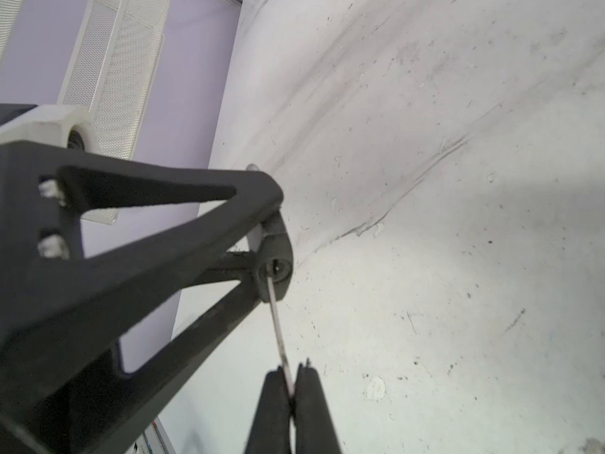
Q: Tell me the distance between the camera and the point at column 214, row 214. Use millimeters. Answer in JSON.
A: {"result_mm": 94}
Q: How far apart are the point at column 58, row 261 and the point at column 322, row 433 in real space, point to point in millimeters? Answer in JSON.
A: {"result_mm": 63}
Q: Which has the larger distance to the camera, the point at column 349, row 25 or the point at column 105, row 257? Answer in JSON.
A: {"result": "point at column 349, row 25"}
